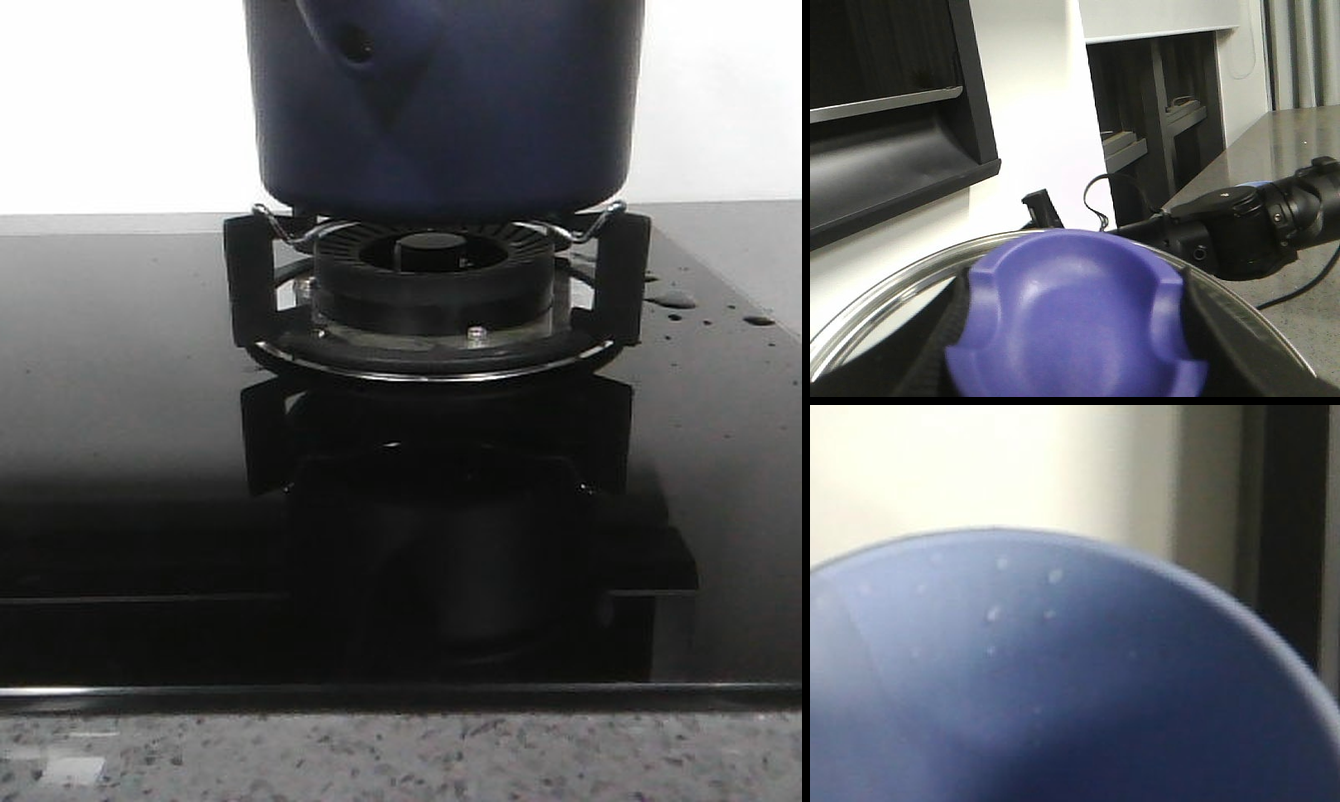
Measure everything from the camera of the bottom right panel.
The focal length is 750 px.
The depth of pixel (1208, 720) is one hundred five millimetres.
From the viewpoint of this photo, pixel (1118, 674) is one hundred ten millimetres away.
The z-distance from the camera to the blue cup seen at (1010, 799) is one hundred twenty-nine millimetres.
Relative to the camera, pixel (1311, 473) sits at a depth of two hundred sixty-four millimetres.
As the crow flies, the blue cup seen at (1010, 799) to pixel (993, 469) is two hundred twenty-six millimetres.
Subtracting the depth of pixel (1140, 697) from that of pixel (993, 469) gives two hundred twenty-three millimetres.
